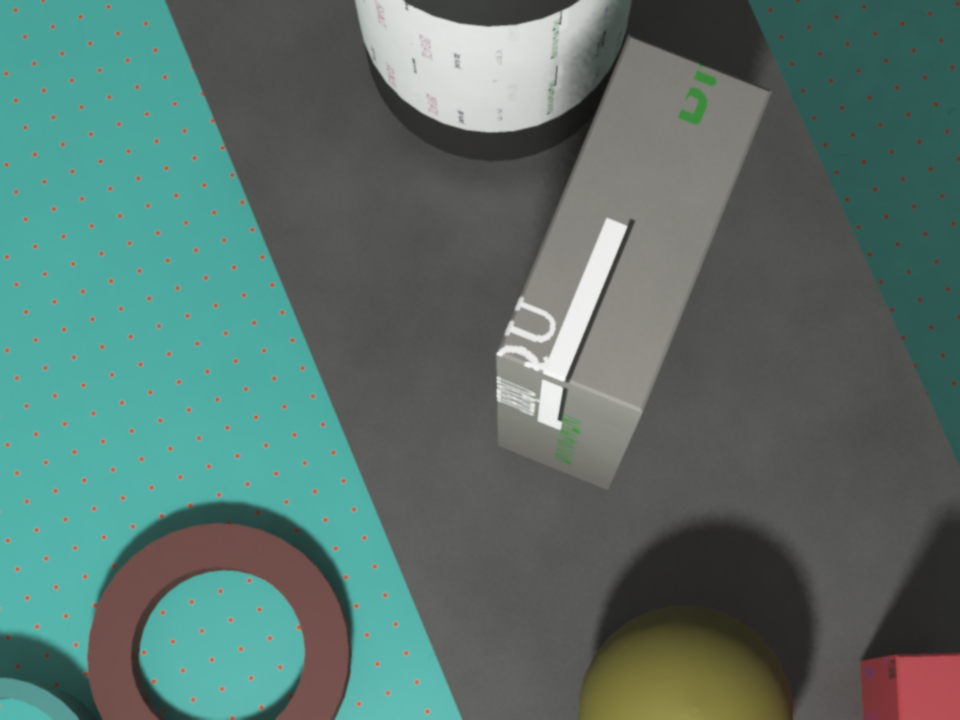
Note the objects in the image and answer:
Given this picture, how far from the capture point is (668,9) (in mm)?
803

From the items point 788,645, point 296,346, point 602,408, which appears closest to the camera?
point 602,408

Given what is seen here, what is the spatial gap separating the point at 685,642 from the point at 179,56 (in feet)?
1.603

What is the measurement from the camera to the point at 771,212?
0.791m

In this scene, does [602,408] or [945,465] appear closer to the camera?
[602,408]

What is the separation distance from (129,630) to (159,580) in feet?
0.083

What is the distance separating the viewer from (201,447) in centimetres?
106.5

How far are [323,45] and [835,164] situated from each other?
0.355 meters

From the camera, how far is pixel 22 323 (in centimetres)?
107.5

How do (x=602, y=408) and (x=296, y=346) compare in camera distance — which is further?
(x=296, y=346)

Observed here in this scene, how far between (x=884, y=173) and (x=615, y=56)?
35.6 centimetres

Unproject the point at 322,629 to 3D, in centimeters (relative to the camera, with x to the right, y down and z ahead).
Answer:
(-6.9, 11.8, 102.8)

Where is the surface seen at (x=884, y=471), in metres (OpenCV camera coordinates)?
(0.134, 0.037, 0.778)

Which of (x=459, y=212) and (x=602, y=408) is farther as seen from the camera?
(x=459, y=212)

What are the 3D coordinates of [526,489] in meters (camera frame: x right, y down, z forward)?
(0.015, 0.043, 0.778)

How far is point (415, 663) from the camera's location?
1.050 meters

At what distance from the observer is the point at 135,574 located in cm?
103.3

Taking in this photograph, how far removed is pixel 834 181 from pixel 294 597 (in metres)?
0.311

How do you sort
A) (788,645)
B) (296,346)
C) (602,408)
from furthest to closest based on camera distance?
(296,346) > (788,645) > (602,408)

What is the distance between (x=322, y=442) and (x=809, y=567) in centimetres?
34.5

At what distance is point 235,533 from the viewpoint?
40.76 inches

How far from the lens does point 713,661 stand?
2.318ft

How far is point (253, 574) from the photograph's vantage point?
103.2 cm
